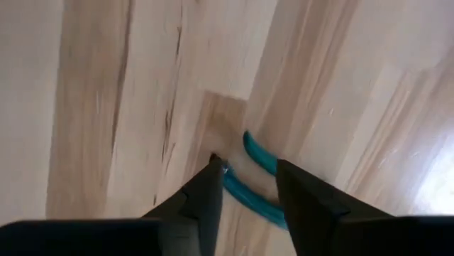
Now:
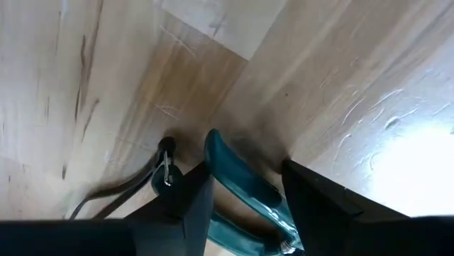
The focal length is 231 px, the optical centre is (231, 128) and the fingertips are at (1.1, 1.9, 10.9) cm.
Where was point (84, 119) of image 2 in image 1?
[167, 156]
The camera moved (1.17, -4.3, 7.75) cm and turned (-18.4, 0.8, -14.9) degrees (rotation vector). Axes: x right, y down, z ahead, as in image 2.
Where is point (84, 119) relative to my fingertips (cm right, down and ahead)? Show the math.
In image 1: (167, 156)
Lens distortion: small
Without the rotation = (167, 156) rotated by (18.4, -0.8, 14.9) degrees = (167, 63)
Parallax in x = 167 - 84 = 83 px
Pixels from centre = 167 - 231 = -64 px
Depth = (focal length * move right - pixels from centre * move ahead) / parallax = (231 * 1.17 - (-64) * 7.75) / 83 = (270.27 - (-496)) / 83 = 766.27 / 83 = 9.2 cm
Right of the camera = (x - centre x) * depth / focal length = (84 - 231) * 9.2 / 231 = -5.9 cm
Down from the camera = (y - centre y) * depth / focal length = (119 - 128) * 9.2 / 231 = -0.4 cm
Offset = (right, down, depth) - fingertips = (-5.9, -0.4, 9.2) - (1.1, 1.9, 10.9) = (-7.0, -2.3, -1.7) cm
Is that point where the fingertips would close? no
